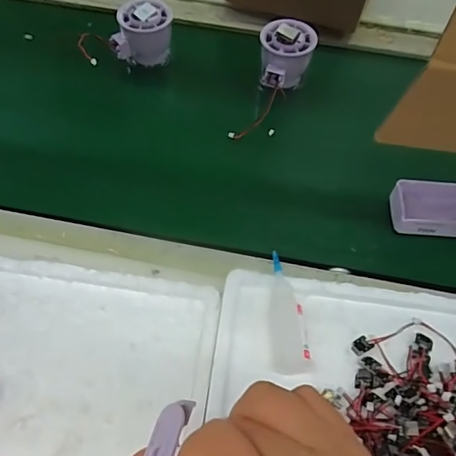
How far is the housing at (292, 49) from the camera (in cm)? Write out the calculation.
Opposite edges: (287, 18), (287, 89)
True size ≈ 7.4 cm
Size in the image = 89 - 18 = 71 px
Focal length ≈ 460 px
Depth = focal length · true size / size in the image = 460 · 7.4 / 71 = 47.9 cm
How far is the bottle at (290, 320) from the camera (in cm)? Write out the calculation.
Opposite edges: (274, 250), (291, 375)
True size ≈ 9.1 cm
Size in the image = √((291 - 274)² + (375 - 250)²) = 126 px
Depth = focal length · true size / size in the image = 460 · 9.1 / 126 = 33.2 cm
